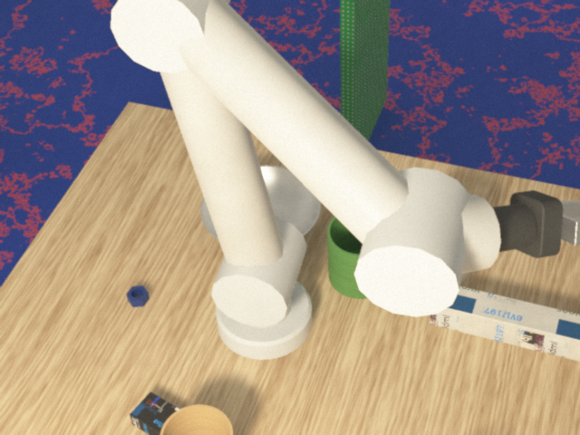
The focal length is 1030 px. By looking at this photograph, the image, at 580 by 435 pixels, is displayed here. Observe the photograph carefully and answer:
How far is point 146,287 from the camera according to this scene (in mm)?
1400

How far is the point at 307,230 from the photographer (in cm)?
141.0

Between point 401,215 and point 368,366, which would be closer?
point 401,215

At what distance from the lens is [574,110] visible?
3053mm

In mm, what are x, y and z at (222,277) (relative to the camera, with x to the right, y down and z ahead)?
(-80, 71, 1221)

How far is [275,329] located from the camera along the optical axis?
129.7 centimetres

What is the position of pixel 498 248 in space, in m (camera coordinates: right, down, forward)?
(0.195, 0.029, 0.961)

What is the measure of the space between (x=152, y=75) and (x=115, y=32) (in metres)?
2.288

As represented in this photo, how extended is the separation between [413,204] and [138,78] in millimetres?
2424

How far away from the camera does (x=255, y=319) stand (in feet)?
4.144

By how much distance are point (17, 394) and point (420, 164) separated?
2.195 ft

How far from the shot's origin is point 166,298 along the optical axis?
1.385 metres

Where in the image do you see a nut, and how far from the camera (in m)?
(139, 300), 1.367 m

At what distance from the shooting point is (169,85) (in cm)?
105.2

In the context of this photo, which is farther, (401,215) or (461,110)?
(461,110)

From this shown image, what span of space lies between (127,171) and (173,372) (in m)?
0.387

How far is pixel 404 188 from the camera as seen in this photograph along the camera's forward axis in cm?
94.2

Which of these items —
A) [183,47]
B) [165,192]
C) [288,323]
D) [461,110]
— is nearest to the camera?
[183,47]
